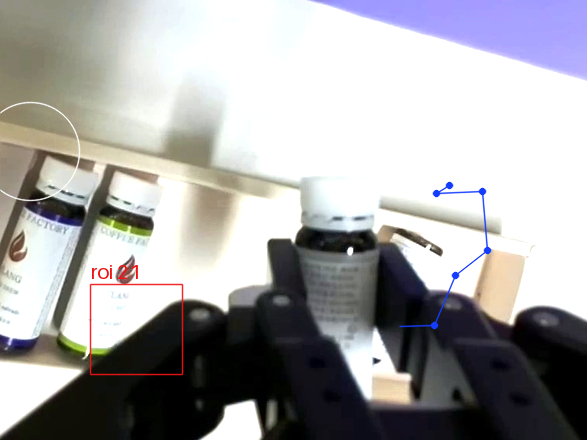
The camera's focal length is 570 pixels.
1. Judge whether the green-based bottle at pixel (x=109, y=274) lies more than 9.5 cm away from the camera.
Yep
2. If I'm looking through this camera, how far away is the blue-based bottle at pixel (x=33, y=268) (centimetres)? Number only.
21.0
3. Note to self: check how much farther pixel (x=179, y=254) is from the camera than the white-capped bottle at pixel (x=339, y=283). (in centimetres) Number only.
9.7
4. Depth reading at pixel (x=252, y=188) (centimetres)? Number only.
23.9
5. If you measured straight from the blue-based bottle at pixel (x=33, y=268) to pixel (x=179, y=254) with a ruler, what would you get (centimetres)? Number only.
6.5
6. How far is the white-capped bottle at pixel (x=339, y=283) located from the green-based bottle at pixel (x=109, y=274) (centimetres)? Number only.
10.7
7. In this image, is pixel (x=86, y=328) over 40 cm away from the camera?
Nope
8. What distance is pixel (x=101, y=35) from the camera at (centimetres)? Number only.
22.7
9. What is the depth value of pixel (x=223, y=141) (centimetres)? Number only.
25.2
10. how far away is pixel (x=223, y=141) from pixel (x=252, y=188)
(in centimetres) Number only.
2.9
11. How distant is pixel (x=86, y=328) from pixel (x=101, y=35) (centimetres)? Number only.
12.0
